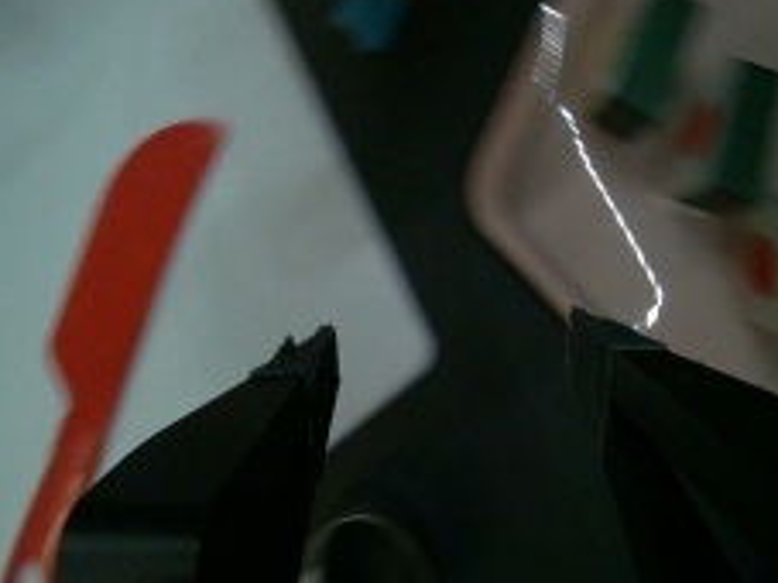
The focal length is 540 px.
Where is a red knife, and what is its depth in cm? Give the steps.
Location: (101, 324)
Endpoints: (53, 350), (124, 376)
Size in pixels = √((124 − 53)² + (376 − 350)²) = 76 px
Physical size ≈ 3.5 cm
Depth = focal length × physical size ÷ size in pixels = 540 × 3.5 ÷ 76 = 24.9 cm
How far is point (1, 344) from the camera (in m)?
0.246
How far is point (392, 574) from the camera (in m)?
0.231
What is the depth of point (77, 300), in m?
0.243
